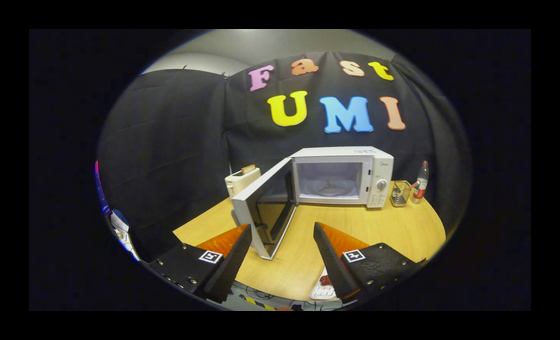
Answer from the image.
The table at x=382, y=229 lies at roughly 29 cm from the camera.
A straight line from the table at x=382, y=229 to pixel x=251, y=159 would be 101 cm long.
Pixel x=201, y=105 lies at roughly 74 cm from the camera.
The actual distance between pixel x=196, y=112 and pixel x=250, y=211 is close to 104 cm.
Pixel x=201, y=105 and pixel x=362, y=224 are 132 cm apart.
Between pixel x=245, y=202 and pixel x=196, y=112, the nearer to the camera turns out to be pixel x=245, y=202.
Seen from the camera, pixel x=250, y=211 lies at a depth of 18 cm.
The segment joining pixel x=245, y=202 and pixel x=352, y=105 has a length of 90 cm.
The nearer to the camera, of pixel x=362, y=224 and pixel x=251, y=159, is pixel x=362, y=224.
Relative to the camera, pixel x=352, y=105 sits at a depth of 64 cm.
